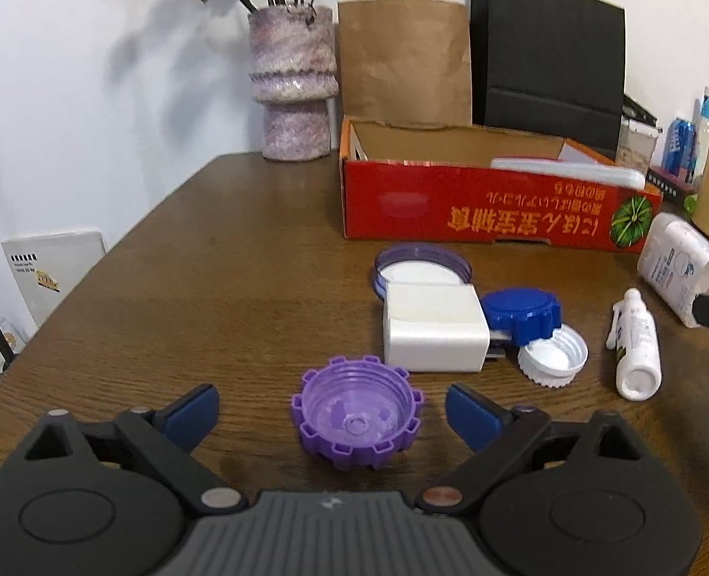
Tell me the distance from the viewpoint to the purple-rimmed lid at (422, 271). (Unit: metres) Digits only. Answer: 0.269
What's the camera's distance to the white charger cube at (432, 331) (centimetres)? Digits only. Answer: 17.7
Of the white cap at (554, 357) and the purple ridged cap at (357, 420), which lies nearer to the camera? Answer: purple ridged cap
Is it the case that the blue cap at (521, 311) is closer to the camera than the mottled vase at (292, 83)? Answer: Yes.
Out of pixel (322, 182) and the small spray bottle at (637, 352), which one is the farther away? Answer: pixel (322, 182)
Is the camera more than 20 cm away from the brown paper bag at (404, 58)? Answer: Yes.
